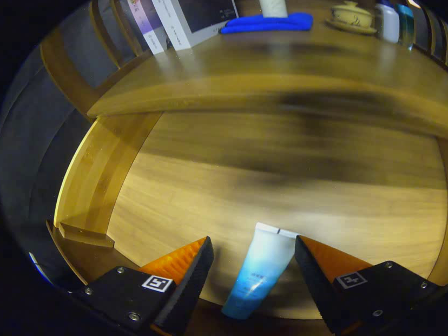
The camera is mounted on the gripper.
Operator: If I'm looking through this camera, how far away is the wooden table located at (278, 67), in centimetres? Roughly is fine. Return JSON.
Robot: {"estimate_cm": 11}
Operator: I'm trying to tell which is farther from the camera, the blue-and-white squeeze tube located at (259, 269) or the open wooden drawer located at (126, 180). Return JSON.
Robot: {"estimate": "open wooden drawer"}
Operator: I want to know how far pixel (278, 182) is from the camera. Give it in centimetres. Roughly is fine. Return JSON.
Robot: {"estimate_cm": 19}
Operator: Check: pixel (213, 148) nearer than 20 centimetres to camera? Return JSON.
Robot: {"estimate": false}
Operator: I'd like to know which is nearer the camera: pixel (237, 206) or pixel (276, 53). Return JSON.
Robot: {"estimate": "pixel (276, 53)"}
